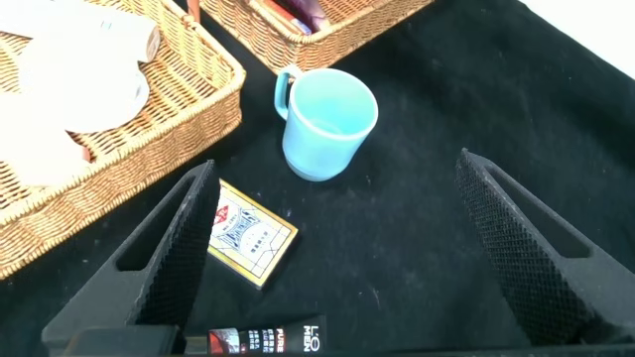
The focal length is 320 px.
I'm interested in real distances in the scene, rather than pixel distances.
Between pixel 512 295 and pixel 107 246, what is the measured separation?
299mm

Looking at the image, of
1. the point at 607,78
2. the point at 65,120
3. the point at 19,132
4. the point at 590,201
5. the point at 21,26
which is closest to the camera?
the point at 19,132

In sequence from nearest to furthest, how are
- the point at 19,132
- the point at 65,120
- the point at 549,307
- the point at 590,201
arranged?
the point at 549,307, the point at 19,132, the point at 65,120, the point at 590,201

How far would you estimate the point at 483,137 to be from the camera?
0.429m

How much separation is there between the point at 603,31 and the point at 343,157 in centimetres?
60.4

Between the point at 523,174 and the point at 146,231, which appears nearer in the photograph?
the point at 146,231

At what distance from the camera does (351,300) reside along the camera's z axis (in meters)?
0.292

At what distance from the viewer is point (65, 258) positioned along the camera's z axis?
0.264 m

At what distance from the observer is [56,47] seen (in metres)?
0.305

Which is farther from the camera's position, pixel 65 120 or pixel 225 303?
pixel 65 120

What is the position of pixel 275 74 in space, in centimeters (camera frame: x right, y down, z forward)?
(-4.6, -13.1, 40.9)

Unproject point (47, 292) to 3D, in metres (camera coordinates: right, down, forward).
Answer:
(-0.209, 0.091, 0.250)

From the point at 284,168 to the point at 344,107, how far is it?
9.1 centimetres

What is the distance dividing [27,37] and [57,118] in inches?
5.38

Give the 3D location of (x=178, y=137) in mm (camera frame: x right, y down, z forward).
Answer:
(-120, -36, 287)

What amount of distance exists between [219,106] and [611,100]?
624 millimetres

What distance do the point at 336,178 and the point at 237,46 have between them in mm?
222

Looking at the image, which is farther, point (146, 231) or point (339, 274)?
point (339, 274)

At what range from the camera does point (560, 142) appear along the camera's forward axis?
0.454 meters

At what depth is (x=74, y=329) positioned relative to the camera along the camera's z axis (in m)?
0.062

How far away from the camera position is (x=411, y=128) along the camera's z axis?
1.357 feet

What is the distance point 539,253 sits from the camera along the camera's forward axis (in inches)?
3.04

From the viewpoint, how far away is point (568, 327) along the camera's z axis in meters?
0.069
